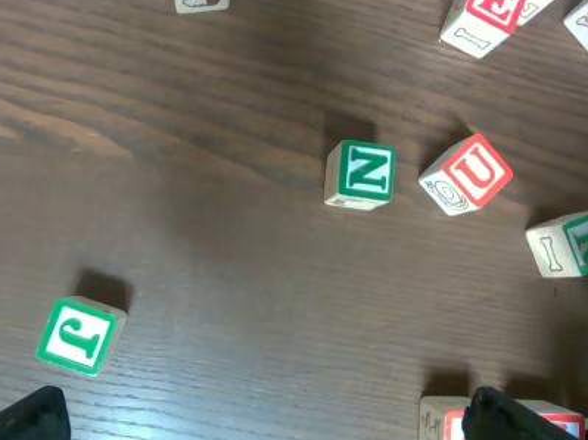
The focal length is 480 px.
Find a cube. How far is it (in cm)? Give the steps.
Position in the image: (572, 243)
Endpoints: (563, 217), (585, 274)
Size in pixels = √((585 − 563)² + (274 − 217)²) = 61 px
Physical size ≈ 3.2 cm
Distance = focal length × physical size ÷ size in pixels = 480 × 3.2 ÷ 61 = 25.2 cm
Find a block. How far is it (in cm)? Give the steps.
Position in the image: (84, 325)
Endpoints: (47, 323), (115, 346)
Size in pixels = √((115 − 47)² + (346 − 323)²) = 72 px
Physical size ≈ 3.3 cm
Distance = focal length × physical size ÷ size in pixels = 480 × 3.3 ÷ 72 = 22.0 cm
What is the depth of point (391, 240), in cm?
27.4
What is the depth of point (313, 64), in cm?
27.6
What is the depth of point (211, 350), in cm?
25.9
